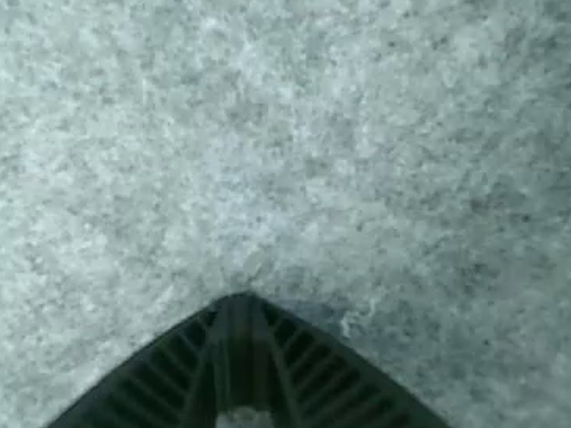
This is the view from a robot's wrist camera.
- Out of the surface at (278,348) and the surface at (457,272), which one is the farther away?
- The surface at (457,272).
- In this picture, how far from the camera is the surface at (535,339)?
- 14.3 cm.
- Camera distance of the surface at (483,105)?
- 13.3 cm.
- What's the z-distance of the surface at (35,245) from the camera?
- 13.6 cm.
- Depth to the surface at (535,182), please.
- 13.6 cm.
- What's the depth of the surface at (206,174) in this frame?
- 13.4 cm.
